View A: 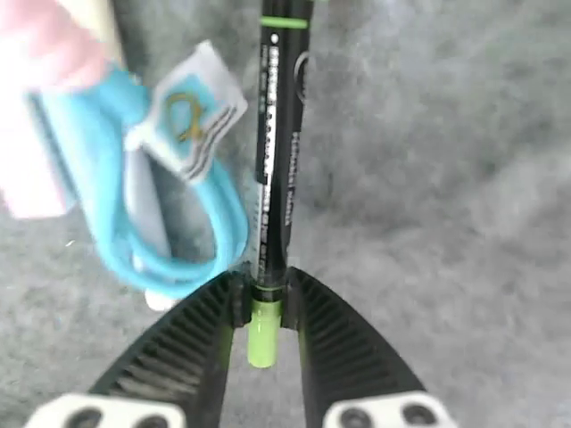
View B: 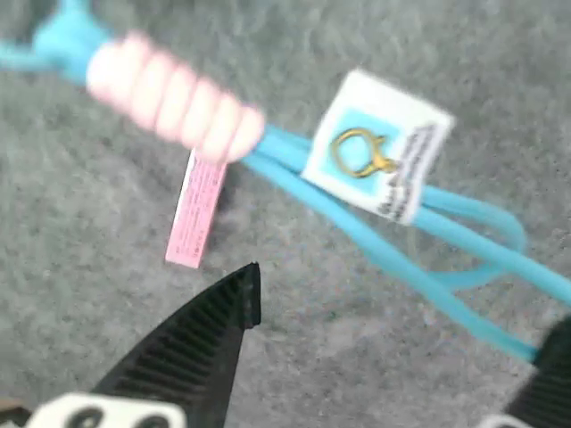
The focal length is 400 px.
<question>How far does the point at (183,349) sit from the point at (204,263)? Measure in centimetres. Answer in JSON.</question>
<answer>{"answer_cm": 11.1}</answer>
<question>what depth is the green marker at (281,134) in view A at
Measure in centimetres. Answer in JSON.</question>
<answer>{"answer_cm": 9.5}</answer>
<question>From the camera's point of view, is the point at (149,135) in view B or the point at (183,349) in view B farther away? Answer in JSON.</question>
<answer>{"answer": "point at (149,135) in view B"}</answer>
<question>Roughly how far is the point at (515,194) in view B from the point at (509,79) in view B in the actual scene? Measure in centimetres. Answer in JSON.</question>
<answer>{"answer_cm": 5.7}</answer>
